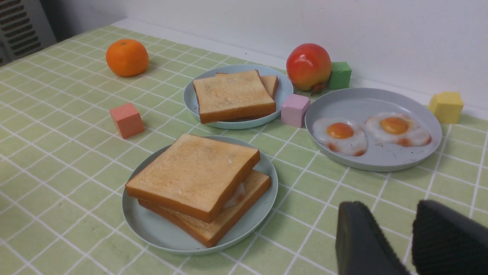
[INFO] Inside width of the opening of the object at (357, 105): 181 millimetres
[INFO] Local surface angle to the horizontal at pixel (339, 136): 8°
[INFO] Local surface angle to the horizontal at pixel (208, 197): 7°
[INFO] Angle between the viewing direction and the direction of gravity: 52°
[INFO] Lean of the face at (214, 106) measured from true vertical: 89°
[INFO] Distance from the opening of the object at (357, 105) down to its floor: 17 millimetres
